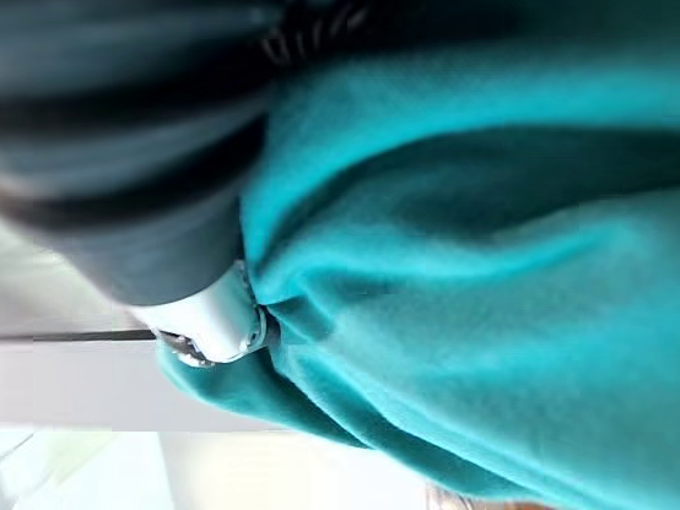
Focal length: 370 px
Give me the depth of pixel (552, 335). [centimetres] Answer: ~6.2 centimetres.
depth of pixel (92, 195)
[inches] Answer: ~2.4 inches.
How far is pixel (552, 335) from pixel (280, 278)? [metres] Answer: ~0.054 metres.
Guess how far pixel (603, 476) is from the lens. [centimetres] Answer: ~6.1 centimetres.
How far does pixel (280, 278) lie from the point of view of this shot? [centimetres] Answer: ~8.3 centimetres.
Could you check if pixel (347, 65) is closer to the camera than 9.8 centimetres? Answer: Yes.
